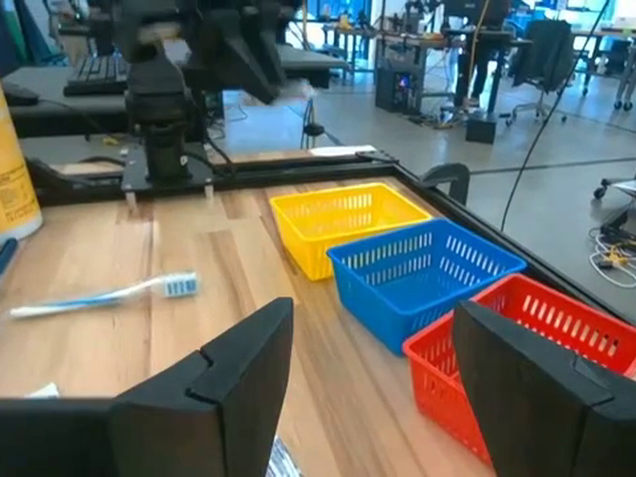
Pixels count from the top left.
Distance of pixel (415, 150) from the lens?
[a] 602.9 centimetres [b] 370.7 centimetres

[b]

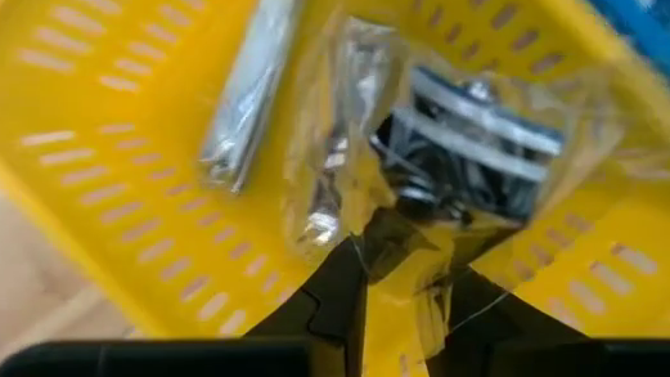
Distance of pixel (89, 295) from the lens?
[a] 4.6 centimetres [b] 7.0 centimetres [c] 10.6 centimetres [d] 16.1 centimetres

[d]

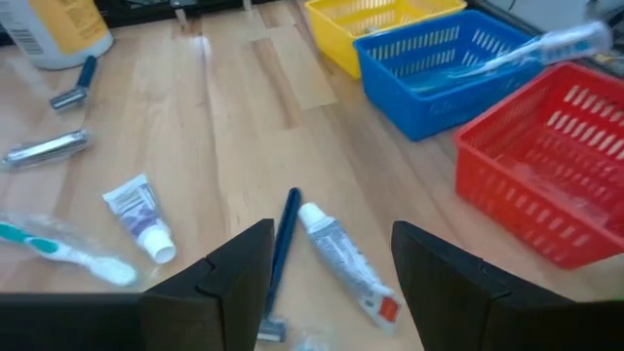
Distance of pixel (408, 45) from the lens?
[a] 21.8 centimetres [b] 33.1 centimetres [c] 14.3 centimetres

[b]

